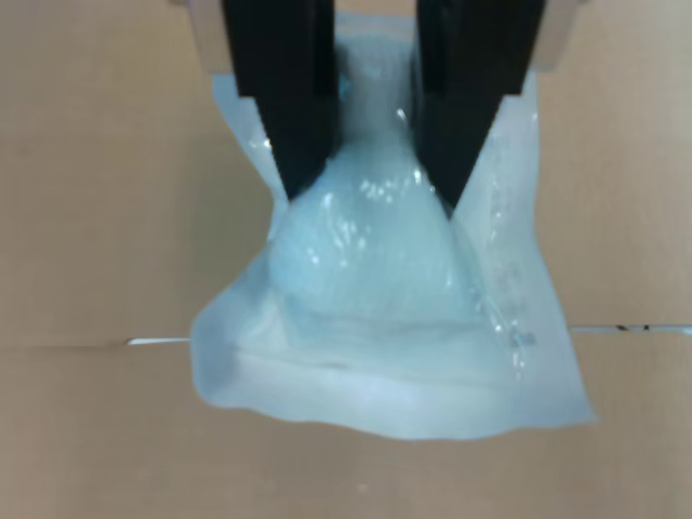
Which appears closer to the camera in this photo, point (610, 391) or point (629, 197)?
point (610, 391)

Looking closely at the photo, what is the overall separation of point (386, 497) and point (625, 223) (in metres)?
0.130

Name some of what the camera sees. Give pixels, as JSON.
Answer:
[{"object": "medical equipment", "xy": [389, 314]}]

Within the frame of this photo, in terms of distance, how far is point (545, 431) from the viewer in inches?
8.53

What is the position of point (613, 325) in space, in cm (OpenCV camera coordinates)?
(9.1, 2.3, 23.2)

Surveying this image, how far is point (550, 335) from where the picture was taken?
220mm

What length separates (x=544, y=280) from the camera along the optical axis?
0.749 ft

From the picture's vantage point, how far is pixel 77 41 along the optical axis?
25.4 centimetres

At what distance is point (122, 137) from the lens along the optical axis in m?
0.242

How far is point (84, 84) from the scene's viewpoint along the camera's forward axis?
0.248 m

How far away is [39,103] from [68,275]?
0.068 m

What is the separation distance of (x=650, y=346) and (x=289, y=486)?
0.130 metres

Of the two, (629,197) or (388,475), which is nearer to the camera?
(388,475)

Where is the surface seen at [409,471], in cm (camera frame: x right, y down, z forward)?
(1.9, 6.7, 21.0)

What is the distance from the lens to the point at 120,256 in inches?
8.96

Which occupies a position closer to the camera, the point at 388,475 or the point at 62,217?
the point at 388,475

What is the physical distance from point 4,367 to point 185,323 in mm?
56

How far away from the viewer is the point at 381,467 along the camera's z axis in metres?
0.210
